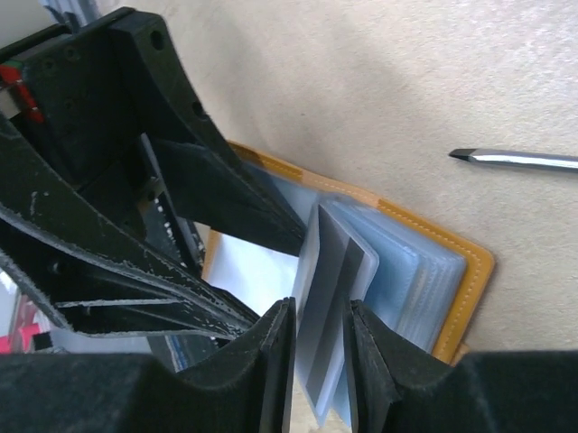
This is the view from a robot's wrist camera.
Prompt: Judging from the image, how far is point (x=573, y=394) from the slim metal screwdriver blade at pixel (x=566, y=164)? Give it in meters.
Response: Around 0.114 meters.

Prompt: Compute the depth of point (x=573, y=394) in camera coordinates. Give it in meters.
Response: Around 0.030 meters.

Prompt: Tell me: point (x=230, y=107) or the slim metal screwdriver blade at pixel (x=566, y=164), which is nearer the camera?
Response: The slim metal screwdriver blade at pixel (x=566, y=164).

